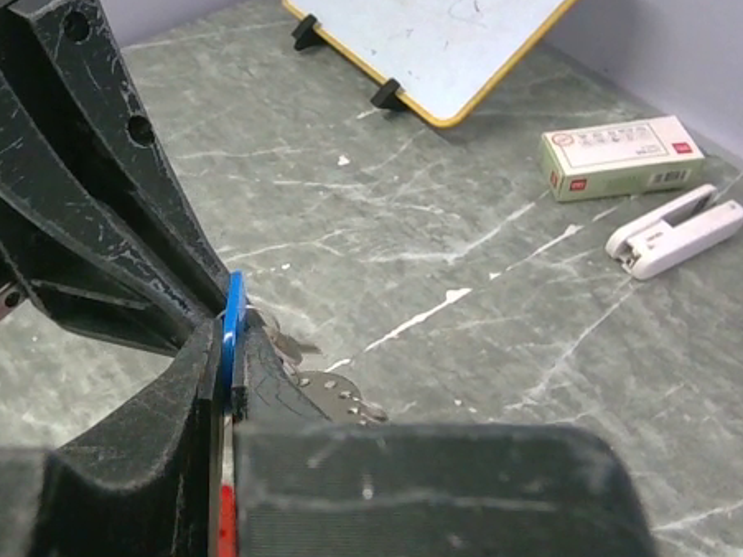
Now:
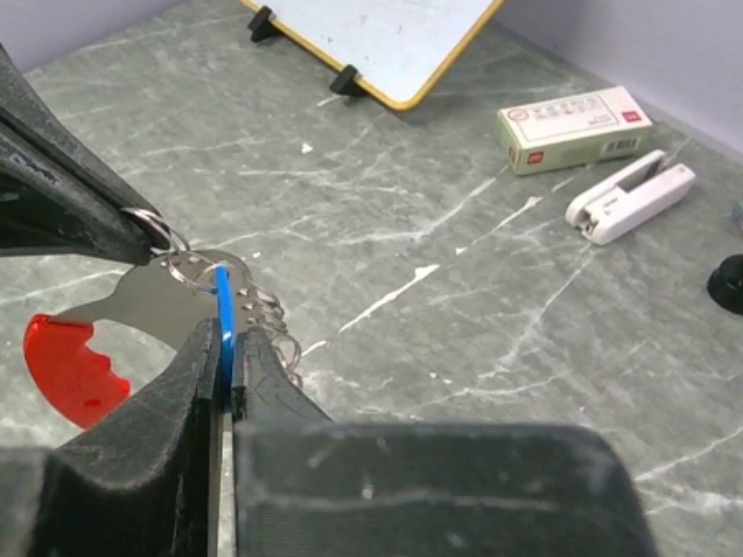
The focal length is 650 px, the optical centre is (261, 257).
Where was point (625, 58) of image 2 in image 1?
[679, 86]
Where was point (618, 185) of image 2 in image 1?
[664, 218]
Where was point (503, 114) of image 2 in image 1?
[547, 138]
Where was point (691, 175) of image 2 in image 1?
[742, 213]
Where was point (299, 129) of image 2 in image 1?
[336, 141]
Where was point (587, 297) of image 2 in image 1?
[623, 333]
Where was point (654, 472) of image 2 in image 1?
[684, 521]
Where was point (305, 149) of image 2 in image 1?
[342, 161]
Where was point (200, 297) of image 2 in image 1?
hidden
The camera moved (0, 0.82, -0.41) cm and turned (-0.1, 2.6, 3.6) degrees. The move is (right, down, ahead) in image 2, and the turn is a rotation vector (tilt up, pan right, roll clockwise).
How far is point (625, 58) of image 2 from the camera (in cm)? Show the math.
Same point in image 1: (679, 86)
Lens distortion: small
Without the rotation = (679, 86) rotated by (0.1, -2.6, -3.6) degrees = (628, 65)
Shift in y = 65 - 58 = 7 px, too small to triangulate
Estimated depth ≈ 62.7 cm
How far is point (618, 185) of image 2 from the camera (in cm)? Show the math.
Same point in image 1: (664, 218)
Lens distortion: small
Without the rotation = (664, 218) rotated by (0.1, -2.6, -3.6) degrees = (621, 194)
Shift in y = 194 - 185 = 9 px, too small to triangulate
Estimated depth ≈ 51.0 cm
